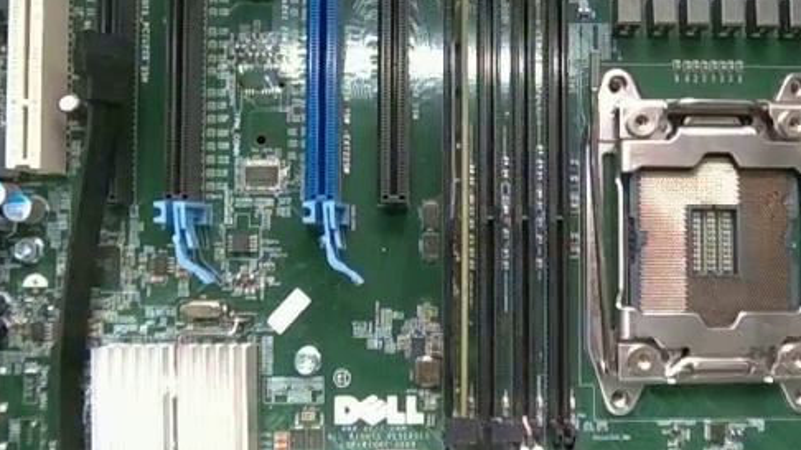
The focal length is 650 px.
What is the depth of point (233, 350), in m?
0.18
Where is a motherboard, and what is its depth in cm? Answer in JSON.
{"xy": [371, 139], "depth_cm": 19.4}
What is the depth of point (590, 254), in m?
0.19
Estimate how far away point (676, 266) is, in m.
0.19
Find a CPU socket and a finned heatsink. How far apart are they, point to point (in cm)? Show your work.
CPU socket: pixel (709, 215), depth ≈ 19.4 cm
Finned heatsink: pixel (173, 404), depth ≈ 18.3 cm
Difference in the image plane ≈ 16.5 cm
Depth difference = 19.4 - 18.3 = 1.1 cm
Distance = √(difference in the image plane² + depth difference²) = √(16.5² + 1.1²) = 16.5 cm
